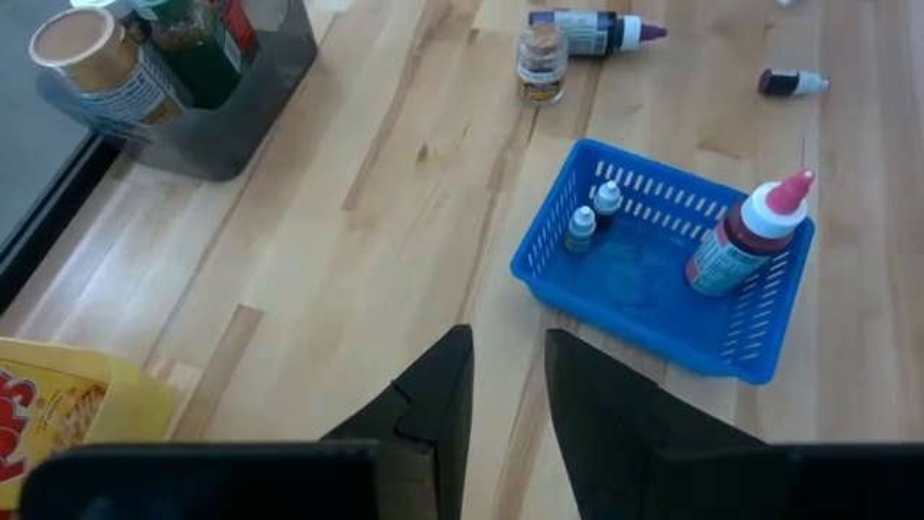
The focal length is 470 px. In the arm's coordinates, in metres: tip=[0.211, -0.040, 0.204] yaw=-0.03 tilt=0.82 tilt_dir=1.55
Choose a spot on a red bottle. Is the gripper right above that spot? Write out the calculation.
Red bottle: pixel (744, 237)
Spot straight below the gripper: (486, 446)
Error right in the image ≈ 0.140 m
Error up in the image ≈ 0.096 m
Image right, in the arm's axes = (cos(yaw), sin(yaw)) = (cos(-0.03), sin(-0.03)) = (1.000, -0.030)
Image up, in the arm's axes = (-sin(yaw), cos(yaw)) = (0.030, 1.000)
Move = error right · image right + error up · image up = 0.140 · (1.000, -0.030) + 0.096 · (0.030, 1.000) = (0.143, 0.092) m
New position = tip + move = (0.211, -0.040) + (0.143, 0.092) = (0.354, 0.052) m
Length of the move = √(0.143² + 0.092²) = 0.170 m
Lined up (within 0.02 m)? 0.170 ≥ 0.02, so no
